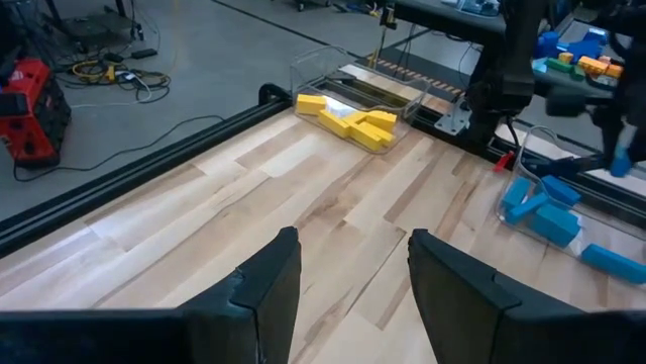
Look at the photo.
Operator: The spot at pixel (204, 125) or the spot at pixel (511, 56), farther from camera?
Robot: spot at pixel (204, 125)
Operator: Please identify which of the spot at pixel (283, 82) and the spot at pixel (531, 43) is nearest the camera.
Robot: spot at pixel (531, 43)
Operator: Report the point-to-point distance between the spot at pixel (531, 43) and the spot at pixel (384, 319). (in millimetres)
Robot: 510
